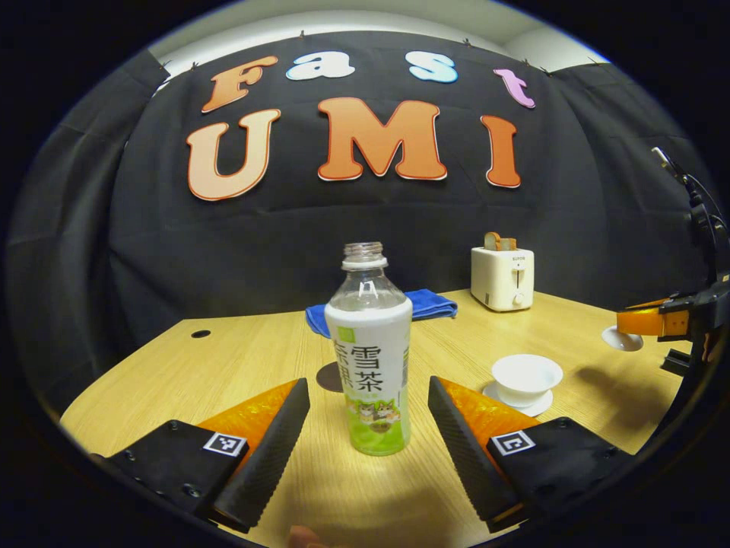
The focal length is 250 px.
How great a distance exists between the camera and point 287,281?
679 mm

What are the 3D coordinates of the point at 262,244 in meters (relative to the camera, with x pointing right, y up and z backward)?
(-0.290, 0.095, -0.644)

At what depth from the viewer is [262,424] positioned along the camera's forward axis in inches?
3.38

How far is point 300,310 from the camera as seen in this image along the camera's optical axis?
2.322ft

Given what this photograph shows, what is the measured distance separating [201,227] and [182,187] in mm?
175

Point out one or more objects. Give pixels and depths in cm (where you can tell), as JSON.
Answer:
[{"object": "teacup", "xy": [526, 377], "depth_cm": 19.8}, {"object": "clear water bottle", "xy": [369, 357]}]

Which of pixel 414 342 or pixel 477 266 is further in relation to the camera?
pixel 477 266

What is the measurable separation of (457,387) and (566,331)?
433 millimetres

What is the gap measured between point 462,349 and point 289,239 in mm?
538

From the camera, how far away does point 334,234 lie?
2.220 ft

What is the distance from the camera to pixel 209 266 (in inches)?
24.40

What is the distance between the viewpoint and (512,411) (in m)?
0.086

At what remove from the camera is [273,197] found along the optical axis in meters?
0.621

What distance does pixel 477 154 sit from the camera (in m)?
0.680

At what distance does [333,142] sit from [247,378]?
687 millimetres

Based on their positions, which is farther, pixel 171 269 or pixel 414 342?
pixel 171 269

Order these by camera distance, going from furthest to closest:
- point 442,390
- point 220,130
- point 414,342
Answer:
point 220,130
point 414,342
point 442,390

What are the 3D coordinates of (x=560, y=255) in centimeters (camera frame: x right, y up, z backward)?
(83.1, 9.6, -78.7)
